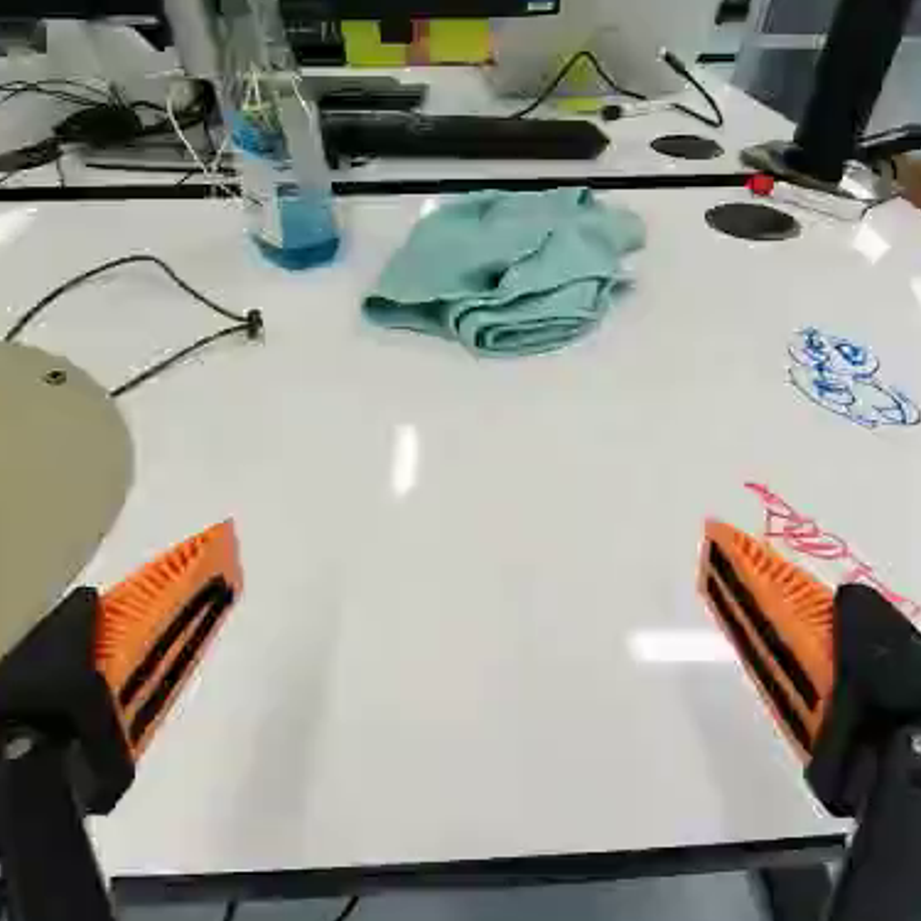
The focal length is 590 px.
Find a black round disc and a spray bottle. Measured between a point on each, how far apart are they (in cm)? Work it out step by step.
Black round disc: at (742, 219), depth ≈ 58.2 cm
Spray bottle: at (273, 121), depth ≈ 40.5 cm
Gap across the image ≈ 41.1 cm
Depth gap = 58.2 - 40.5 = 17.7 cm
Straight-line distance = √(gap across the image² + depth gap²) = √(41.1² + 17.7²) = 44.7 cm
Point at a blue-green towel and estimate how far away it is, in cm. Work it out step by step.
Position in the image: (507, 273)
Edge pixels: (384, 272), (622, 272)
Size in the image = 622 - 384 = 238 px
Physical size ≈ 18.5 cm
Distance = focal length · physical size / size in the image = 590 · 18.5 / 238 = 45.9 cm
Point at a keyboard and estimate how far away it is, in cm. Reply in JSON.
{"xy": [354, 133], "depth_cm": 69.9}
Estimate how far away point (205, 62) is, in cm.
52.0
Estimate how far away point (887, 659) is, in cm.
11.1
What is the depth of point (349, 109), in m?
0.875
